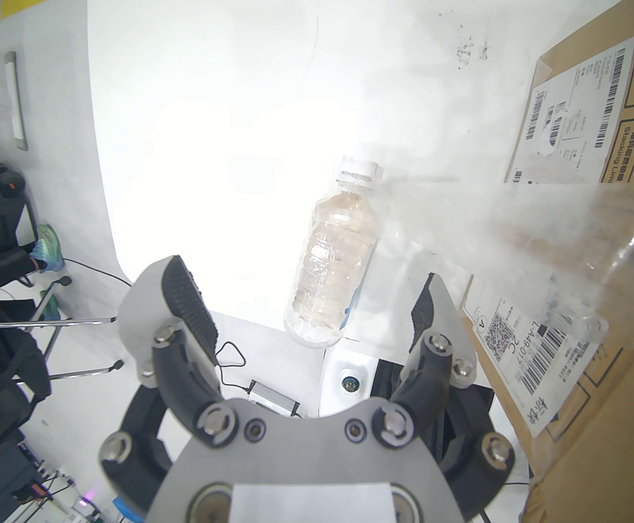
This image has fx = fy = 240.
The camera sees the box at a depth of 5 inches.
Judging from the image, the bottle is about 7 inches long.
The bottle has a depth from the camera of 8 inches.
